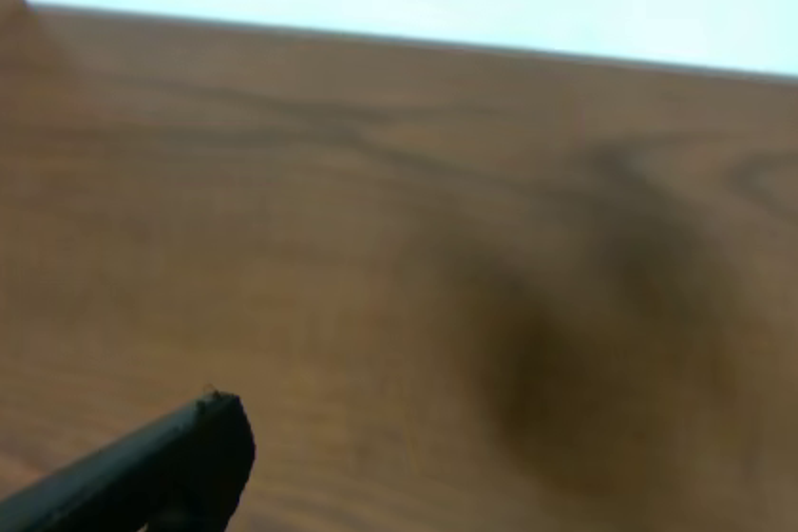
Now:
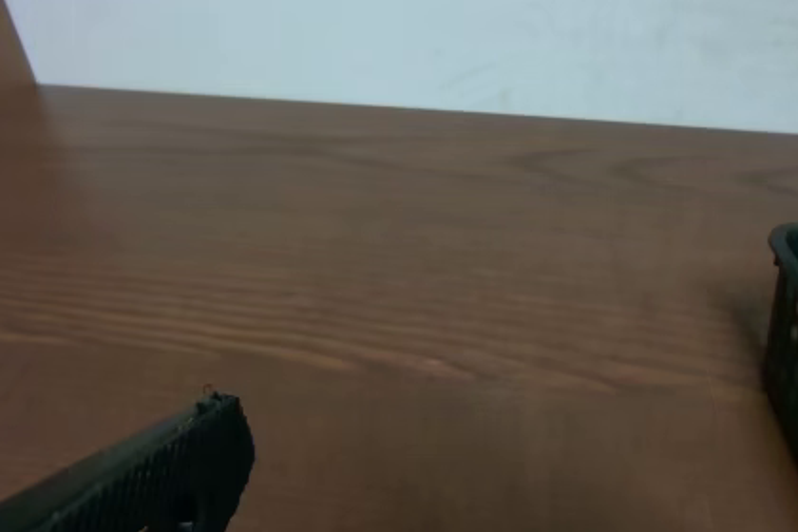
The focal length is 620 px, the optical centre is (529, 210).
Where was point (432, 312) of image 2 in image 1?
[485, 461]
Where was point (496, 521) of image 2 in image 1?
out of view
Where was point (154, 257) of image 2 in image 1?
[172, 342]
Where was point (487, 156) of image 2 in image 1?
[561, 147]
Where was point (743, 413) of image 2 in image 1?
out of view
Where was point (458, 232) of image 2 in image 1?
[520, 307]
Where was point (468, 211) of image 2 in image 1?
[533, 263]
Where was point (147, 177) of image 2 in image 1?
[157, 190]
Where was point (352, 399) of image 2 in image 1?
out of view
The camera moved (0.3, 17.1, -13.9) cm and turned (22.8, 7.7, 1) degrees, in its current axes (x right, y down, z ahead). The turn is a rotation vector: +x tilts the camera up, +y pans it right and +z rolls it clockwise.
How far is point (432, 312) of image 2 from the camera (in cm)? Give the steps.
Match in image 1: (485, 461)
Lens distortion: small
Without the rotation = (485, 461) rotated by (-22.8, -7.7, -1) degrees = (380, 840)
Shift in y = 840 - 312 = 528 px
Pixels from centre = 840 - 210 = 630 px
Depth = (focal length * move down - pixels from centre * move ahead) / shift = (620 * 17.1 - 630 * (-13.9)) / 528 = (10602 - (-8757)) / 528 = 19359 / 528 = 36.7 cm
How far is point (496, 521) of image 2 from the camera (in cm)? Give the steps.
Match in image 1: out of view, so can't triangulate
Depth ≈ 25.5 cm
